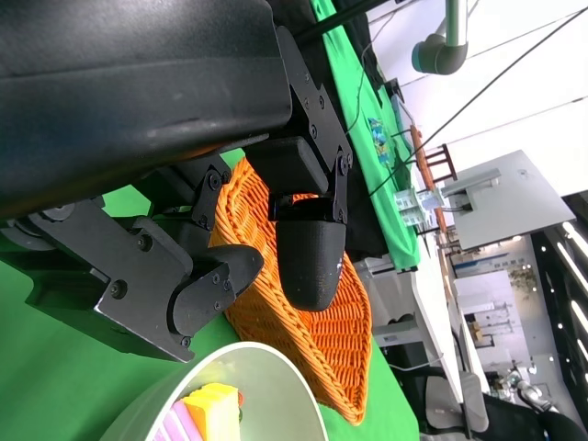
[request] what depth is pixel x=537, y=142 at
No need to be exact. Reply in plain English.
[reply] Pixel x=537, y=142 has a depth from the camera of 74 in.
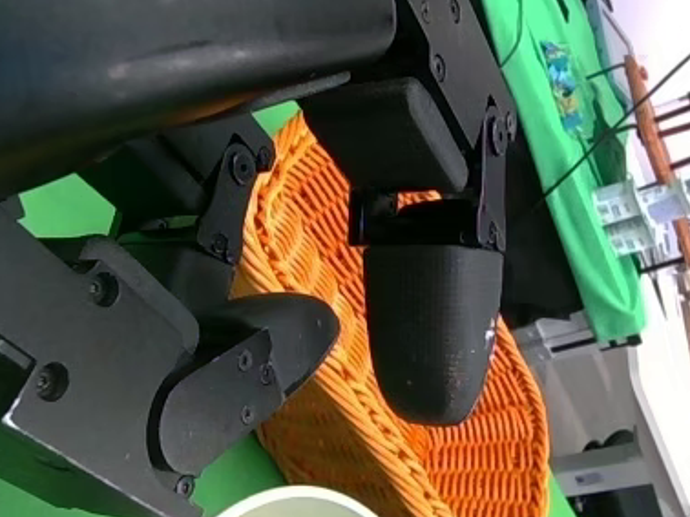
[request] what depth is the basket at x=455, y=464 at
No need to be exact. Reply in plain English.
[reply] The basket at x=455, y=464 has a depth from the camera of 19 in.
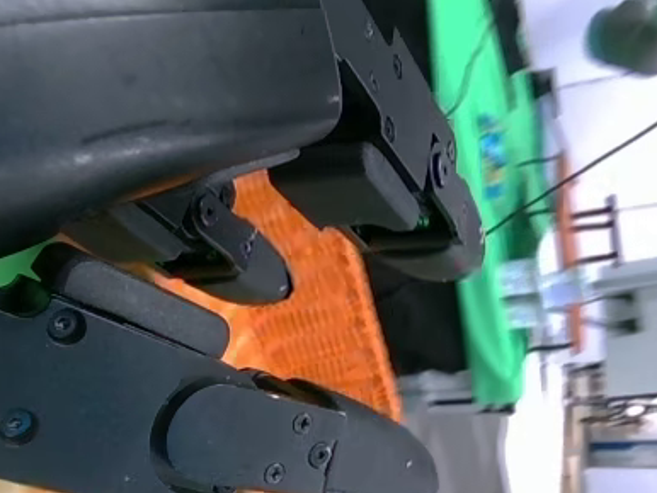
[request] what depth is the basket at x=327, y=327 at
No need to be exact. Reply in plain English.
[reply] The basket at x=327, y=327 has a depth from the camera of 19 in.
